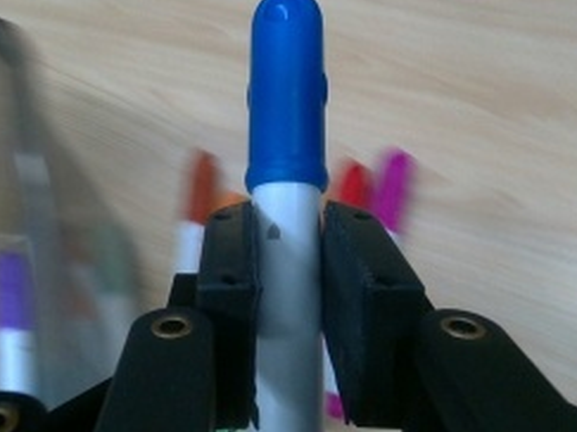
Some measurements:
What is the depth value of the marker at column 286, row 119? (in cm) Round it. 11
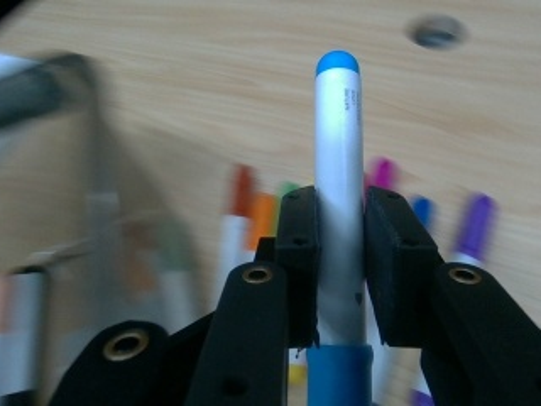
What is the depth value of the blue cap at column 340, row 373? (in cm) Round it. 8
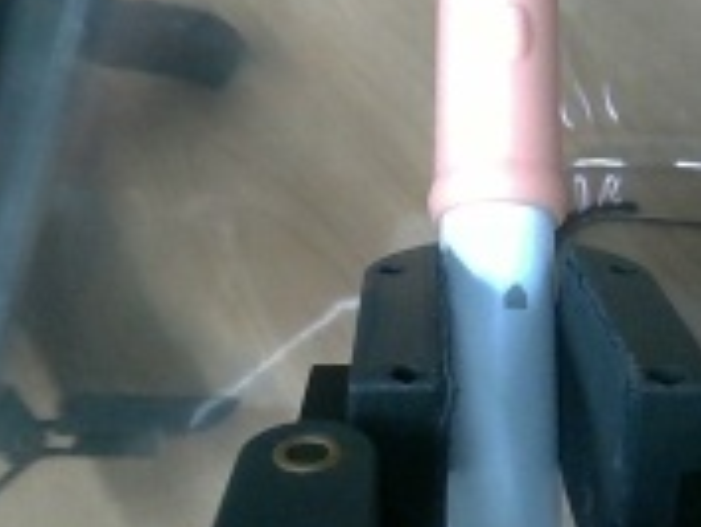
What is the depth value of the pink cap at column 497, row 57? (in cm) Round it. 11
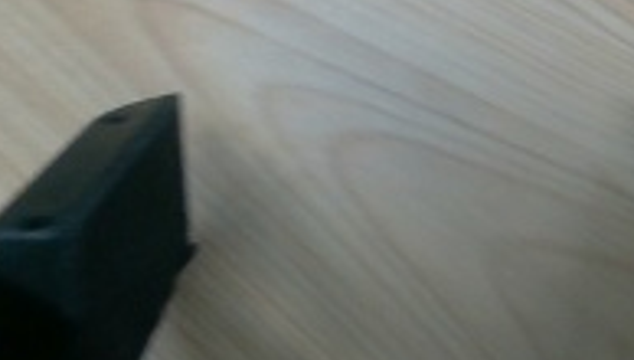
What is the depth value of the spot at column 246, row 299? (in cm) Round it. 10
